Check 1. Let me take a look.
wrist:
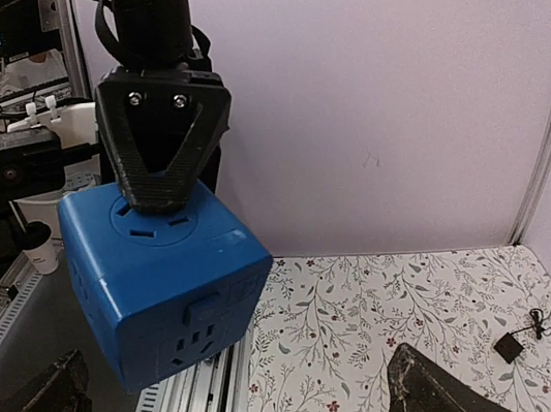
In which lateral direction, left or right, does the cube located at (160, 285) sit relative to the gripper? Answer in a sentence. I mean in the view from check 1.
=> To center on the cube located at (160, 285), the arm must translate left.
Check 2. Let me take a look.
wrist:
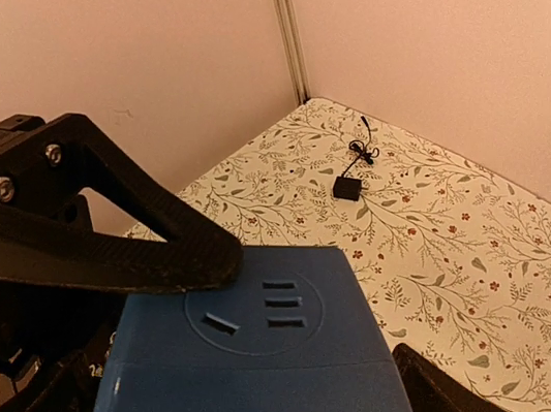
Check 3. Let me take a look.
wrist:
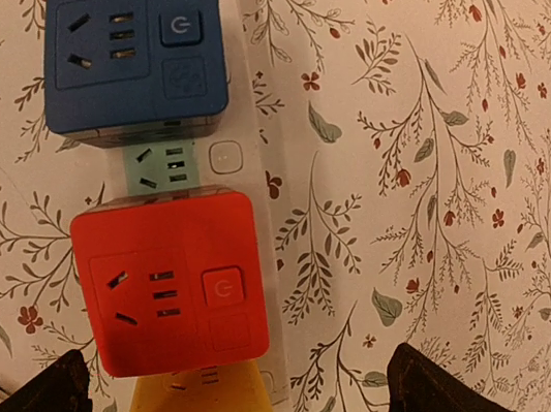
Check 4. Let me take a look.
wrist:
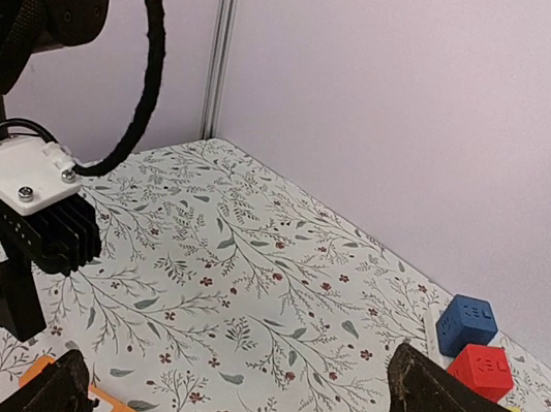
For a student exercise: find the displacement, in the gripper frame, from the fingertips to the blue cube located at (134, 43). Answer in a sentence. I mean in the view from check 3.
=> Measured from the fingertips in the gripper frame, the blue cube located at (134, 43) lies 0.03 m to the left, 0.09 m up and 0.05 m forward.
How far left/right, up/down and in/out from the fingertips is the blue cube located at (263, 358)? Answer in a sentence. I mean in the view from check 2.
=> For the tool tip to get to the blue cube located at (263, 358), move it 0.00 m to the right, 0.03 m up and 0.02 m back.
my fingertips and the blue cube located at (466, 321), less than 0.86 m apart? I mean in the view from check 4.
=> yes
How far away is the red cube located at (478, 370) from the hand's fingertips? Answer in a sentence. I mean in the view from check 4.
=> The gap between the jaw tips and the red cube located at (478, 370) is about 0.35 m.
